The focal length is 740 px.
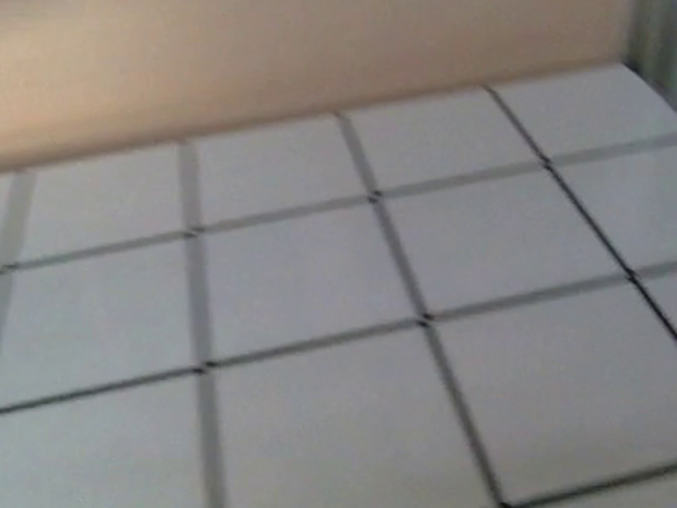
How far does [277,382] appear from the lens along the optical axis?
307mm

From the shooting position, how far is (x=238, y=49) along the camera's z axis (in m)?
0.478

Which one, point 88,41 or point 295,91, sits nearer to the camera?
point 88,41

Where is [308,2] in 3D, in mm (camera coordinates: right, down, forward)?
(-18, -157, 471)

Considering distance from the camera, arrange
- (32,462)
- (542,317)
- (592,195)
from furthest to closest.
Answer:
(592,195) → (542,317) → (32,462)

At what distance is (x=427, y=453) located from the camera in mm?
272

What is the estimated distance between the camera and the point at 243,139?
463mm

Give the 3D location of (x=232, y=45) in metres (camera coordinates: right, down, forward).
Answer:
(-0.067, -0.132, 0.476)

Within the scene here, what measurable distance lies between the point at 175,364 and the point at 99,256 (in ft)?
0.315

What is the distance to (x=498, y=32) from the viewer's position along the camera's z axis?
0.503 meters

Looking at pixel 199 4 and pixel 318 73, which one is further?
pixel 318 73

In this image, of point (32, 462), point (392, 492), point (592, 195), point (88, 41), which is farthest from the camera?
point (88, 41)

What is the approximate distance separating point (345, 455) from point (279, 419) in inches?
1.30

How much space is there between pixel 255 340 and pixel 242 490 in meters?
0.077

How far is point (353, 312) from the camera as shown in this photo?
1.101 ft

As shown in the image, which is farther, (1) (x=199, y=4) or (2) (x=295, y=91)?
(2) (x=295, y=91)

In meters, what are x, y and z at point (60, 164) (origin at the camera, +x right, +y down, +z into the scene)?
(-0.182, -0.058, 0.492)

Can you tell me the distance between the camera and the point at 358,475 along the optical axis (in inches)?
10.54

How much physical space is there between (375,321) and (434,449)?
0.243ft

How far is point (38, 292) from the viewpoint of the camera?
1.213ft

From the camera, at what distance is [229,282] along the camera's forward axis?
36.1 cm

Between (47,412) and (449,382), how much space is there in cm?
16.9

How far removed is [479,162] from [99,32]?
0.243 metres
